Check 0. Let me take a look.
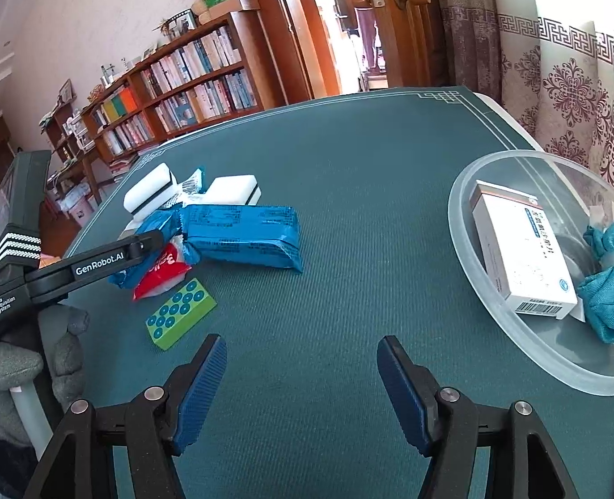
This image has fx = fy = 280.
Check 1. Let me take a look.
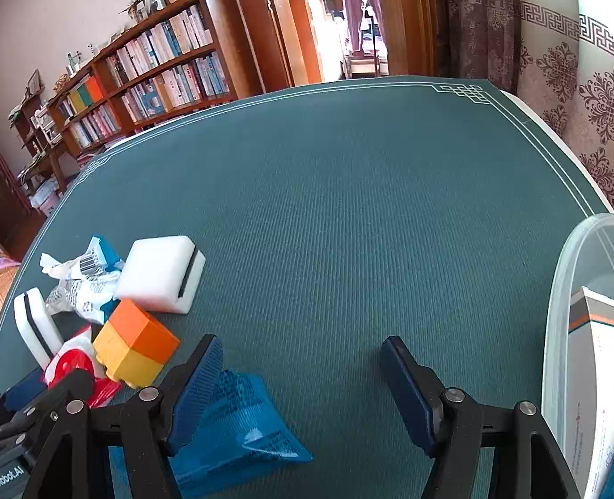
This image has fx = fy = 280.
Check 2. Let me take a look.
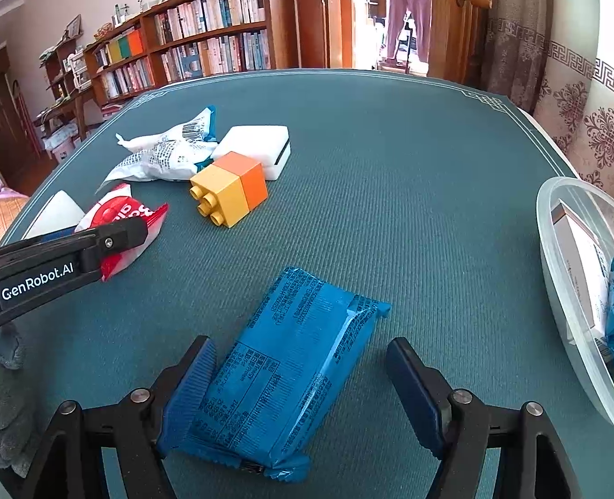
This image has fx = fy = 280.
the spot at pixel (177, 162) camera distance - 18 cm
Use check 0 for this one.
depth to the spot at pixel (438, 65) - 66 cm
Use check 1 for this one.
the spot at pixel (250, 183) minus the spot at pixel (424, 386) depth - 15 cm
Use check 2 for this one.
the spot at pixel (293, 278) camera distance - 12 cm
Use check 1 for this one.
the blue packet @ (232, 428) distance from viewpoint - 9 cm
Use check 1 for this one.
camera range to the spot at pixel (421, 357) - 12 cm
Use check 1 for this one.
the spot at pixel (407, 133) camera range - 23 cm
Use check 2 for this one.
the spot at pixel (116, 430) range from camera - 5 cm
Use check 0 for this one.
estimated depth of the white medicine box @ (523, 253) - 13 cm
